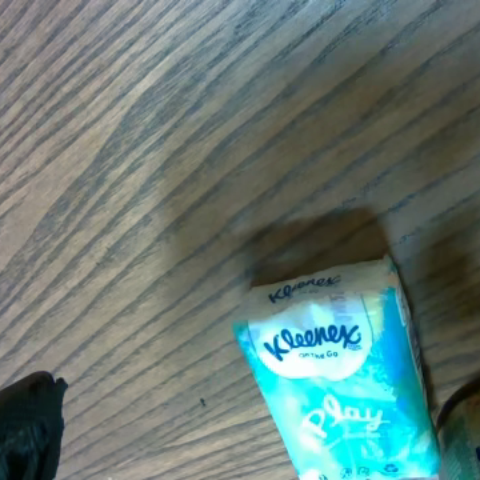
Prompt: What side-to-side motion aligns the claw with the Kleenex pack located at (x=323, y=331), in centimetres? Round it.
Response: right 1

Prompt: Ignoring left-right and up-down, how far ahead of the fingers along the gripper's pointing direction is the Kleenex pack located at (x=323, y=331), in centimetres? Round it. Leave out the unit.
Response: 3

